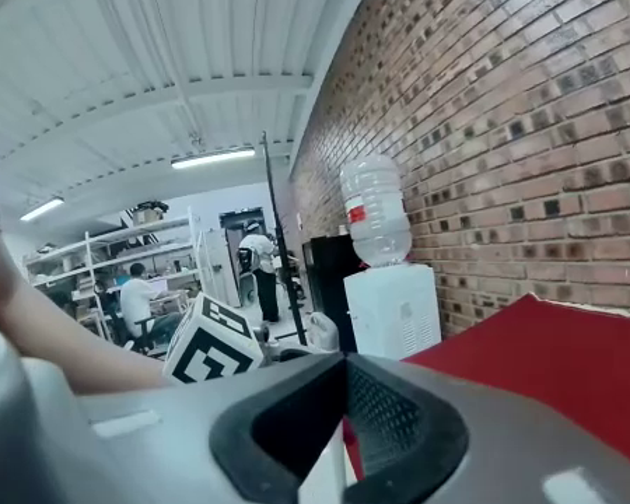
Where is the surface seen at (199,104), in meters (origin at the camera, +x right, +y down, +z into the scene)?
(-1.381, -1.684, 2.056)

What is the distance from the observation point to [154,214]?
300.5 centimetres

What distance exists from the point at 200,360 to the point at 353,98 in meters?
1.524

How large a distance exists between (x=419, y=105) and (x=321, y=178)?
1.477 meters

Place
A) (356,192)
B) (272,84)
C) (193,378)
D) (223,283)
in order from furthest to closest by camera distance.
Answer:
(223,283) > (272,84) > (356,192) > (193,378)

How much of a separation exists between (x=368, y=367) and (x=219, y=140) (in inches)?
145.04

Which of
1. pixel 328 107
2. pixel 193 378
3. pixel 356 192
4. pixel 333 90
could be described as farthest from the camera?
pixel 328 107

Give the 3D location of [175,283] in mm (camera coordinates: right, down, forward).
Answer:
(-2142, 469, 2999)

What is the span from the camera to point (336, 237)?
1336 millimetres

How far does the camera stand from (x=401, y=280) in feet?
2.257

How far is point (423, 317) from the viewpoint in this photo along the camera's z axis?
70.4cm

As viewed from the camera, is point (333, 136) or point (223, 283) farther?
point (223, 283)

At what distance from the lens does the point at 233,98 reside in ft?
6.922

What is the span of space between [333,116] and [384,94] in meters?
0.720

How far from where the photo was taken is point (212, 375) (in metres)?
0.145

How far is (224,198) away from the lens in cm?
382.9

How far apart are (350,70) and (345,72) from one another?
0.096 meters

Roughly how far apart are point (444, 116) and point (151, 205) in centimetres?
387.0

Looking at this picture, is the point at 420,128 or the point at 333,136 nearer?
the point at 420,128

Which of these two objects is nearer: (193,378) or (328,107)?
(193,378)

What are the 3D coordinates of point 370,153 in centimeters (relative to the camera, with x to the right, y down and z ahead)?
(31.6, -58.9, 115.4)

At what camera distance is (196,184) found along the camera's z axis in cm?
346.1

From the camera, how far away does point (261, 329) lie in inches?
8.60
